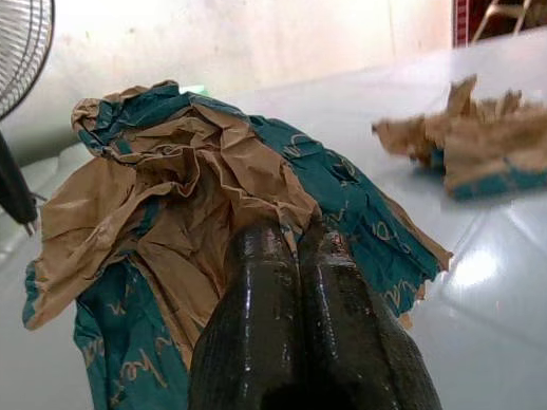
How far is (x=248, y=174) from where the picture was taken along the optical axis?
0.113 meters

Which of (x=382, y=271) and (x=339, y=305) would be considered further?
(x=382, y=271)

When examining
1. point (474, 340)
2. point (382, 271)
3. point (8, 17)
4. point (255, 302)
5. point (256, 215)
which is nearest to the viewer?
point (255, 302)

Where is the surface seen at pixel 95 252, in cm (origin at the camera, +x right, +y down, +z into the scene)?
(-4.9, 1.3, 11.6)

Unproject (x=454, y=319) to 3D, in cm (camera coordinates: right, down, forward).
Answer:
(8.7, 5.6, 21.1)

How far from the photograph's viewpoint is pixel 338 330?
2.48 inches

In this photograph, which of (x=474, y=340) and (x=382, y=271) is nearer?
(x=382, y=271)

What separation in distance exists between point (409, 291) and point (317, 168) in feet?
0.145

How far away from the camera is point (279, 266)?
0.074 metres

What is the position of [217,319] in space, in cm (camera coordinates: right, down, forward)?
(-0.9, 1.8, 6.7)

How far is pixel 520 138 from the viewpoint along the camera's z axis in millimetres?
332

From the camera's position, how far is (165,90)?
143mm

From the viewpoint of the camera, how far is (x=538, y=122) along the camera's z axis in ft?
1.108

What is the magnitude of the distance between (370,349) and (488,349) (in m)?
0.160

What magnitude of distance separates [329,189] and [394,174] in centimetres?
25.8

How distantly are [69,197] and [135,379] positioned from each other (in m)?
0.065

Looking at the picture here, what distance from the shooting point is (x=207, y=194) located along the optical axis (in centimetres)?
12.4

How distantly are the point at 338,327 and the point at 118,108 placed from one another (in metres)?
0.110

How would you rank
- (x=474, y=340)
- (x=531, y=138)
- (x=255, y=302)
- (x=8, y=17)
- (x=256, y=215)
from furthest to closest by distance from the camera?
1. (x=8, y=17)
2. (x=531, y=138)
3. (x=474, y=340)
4. (x=256, y=215)
5. (x=255, y=302)

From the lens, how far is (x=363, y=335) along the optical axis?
0.062 meters

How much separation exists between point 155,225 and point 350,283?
0.238 feet

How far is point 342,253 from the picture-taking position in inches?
3.17

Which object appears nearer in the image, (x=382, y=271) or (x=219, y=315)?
(x=219, y=315)
